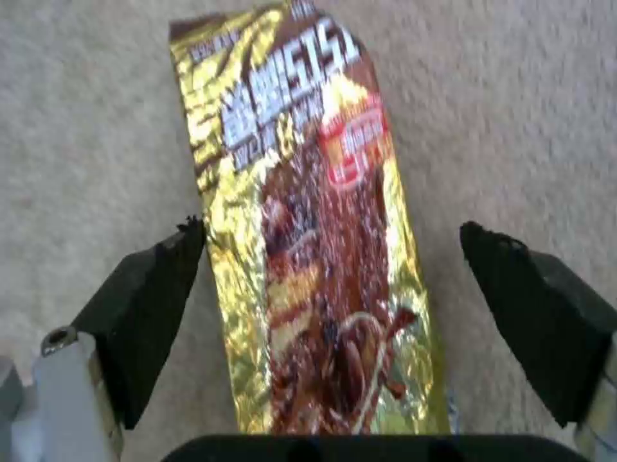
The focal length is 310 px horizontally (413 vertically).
Operator: Distance of point x=256, y=38 from the lens?
Robot: Approximately 12 cm.
Operator: Distance of point x=157, y=20 from the lens?
Robot: Approximately 15 cm.
Operator: Distance of point x=389, y=157 from the lens?
Robot: Approximately 12 cm.
Operator: Distance of point x=83, y=339 from the lens?
Robot: Approximately 7 cm.
Operator: Distance of point x=171, y=119 from the lens?
Robot: Approximately 15 cm.
Operator: Distance of point x=139, y=369 from the lens?
Robot: Approximately 8 cm.
Operator: How far is point x=256, y=38 away from point x=162, y=156?
Robot: ~6 cm
Operator: How far is point x=162, y=156 from where the picture was taken?
Robot: Somewhere near 14 cm.
